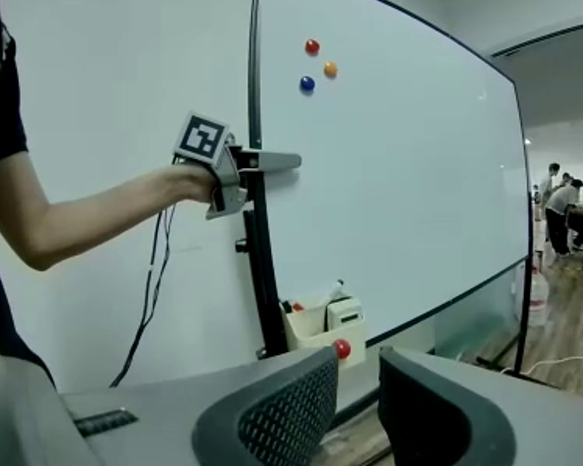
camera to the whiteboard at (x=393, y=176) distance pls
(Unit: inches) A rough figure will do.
19
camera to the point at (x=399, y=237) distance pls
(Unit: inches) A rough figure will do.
20
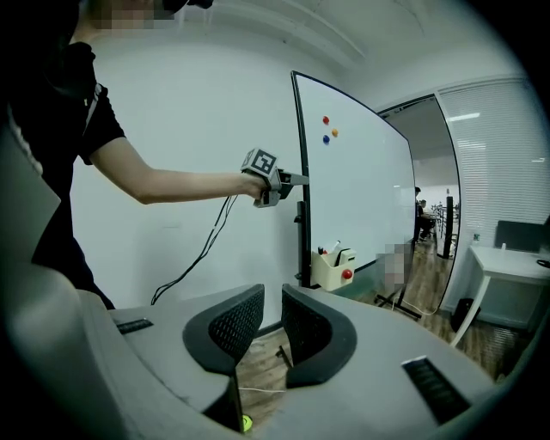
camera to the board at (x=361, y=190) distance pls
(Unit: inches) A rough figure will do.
21
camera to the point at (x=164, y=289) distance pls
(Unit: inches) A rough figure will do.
23
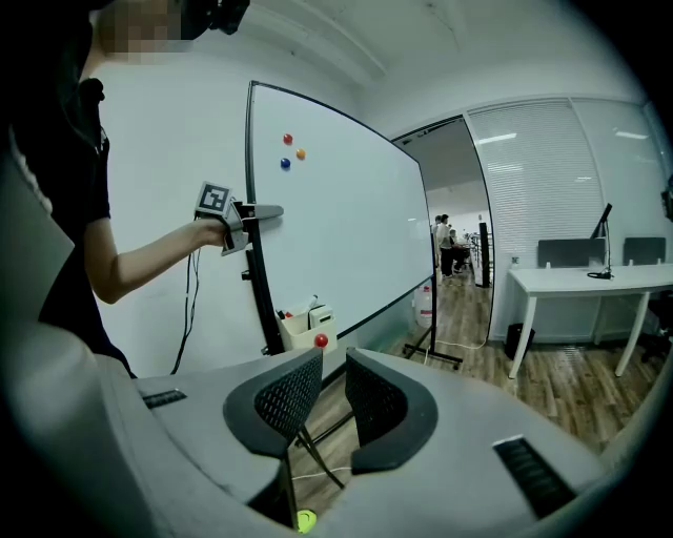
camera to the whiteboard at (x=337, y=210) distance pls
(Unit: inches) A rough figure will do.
20
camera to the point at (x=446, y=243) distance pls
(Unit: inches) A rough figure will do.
145
